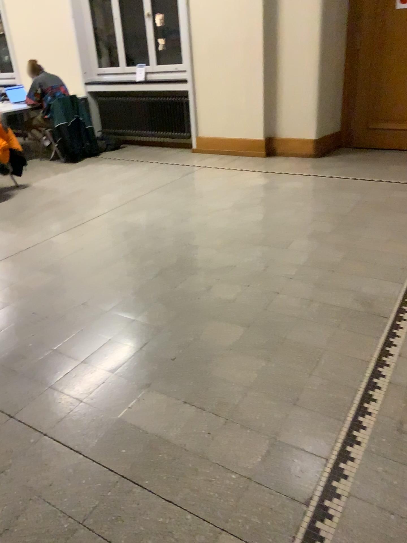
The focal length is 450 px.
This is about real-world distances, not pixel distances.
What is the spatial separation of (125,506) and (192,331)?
1.00 meters

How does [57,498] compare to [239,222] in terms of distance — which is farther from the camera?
[239,222]

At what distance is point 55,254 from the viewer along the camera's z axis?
133 inches

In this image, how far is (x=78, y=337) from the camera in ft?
7.74

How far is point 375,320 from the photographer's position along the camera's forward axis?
7.59 feet

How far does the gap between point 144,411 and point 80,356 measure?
20.9 inches

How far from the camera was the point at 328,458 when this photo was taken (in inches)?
62.2

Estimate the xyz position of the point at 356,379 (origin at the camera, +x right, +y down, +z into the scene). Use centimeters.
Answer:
(66, 49, 193)

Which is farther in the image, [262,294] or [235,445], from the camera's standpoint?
[262,294]

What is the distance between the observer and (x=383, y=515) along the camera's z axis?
139 centimetres

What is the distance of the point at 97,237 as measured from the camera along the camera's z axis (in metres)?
3.63

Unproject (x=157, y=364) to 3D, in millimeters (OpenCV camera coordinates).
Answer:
(-214, 464, 2113)

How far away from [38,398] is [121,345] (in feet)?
1.53

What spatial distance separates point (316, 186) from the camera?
4438 millimetres

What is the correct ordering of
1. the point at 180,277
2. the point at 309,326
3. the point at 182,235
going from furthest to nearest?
the point at 182,235, the point at 180,277, the point at 309,326

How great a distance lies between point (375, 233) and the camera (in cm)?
334

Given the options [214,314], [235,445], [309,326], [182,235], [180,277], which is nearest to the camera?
[235,445]

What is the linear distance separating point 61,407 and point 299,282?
5.01 feet

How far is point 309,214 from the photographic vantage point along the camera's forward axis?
3773 millimetres

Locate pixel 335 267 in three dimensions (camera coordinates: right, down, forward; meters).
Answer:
(0.84, 0.01, 2.88)

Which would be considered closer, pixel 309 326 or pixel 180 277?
pixel 309 326

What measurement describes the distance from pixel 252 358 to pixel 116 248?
166 cm

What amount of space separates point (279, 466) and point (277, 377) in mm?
467
